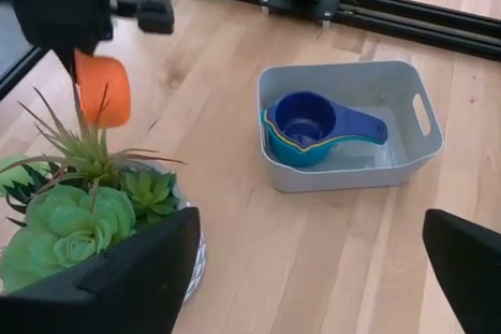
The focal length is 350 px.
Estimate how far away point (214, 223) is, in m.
0.409
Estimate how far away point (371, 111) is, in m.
0.484
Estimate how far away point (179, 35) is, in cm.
56.5
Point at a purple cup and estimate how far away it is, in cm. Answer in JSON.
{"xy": [309, 117], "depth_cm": 44.3}
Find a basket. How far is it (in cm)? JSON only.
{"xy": [406, 90], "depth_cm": 45.1}
